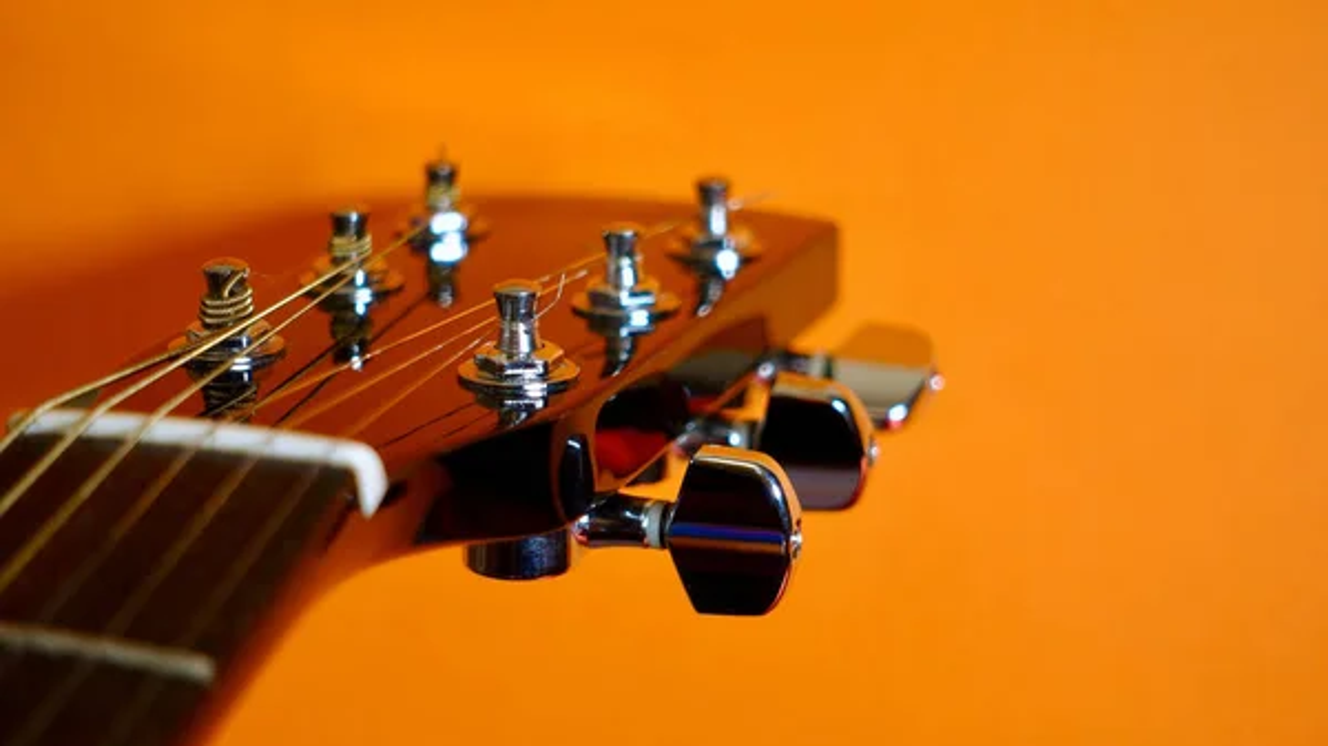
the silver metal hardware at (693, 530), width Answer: 1.8 centimeters
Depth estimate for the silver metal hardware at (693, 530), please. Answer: 29.9 centimeters
